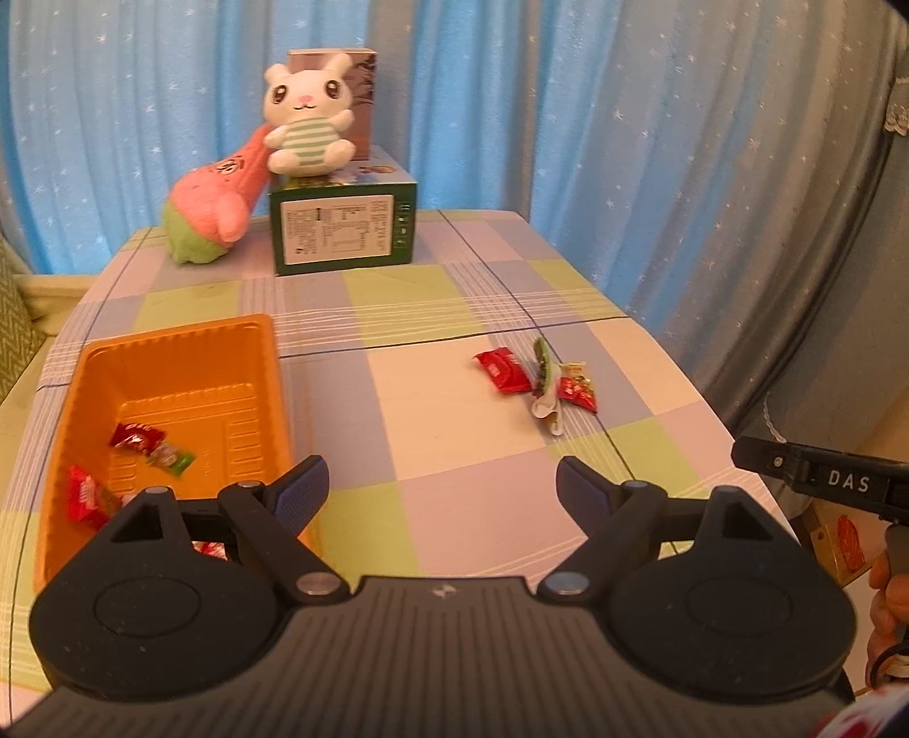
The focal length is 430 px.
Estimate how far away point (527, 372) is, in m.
0.472
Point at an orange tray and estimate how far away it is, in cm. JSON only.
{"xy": [206, 382], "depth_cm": 38.6}
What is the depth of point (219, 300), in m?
0.506
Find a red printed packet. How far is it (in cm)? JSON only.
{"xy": [92, 503], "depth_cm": 22.1}
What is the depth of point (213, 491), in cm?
30.8
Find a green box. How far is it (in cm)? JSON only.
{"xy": [355, 216], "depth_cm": 54.8}
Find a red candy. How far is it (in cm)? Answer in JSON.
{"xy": [503, 367], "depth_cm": 44.4}
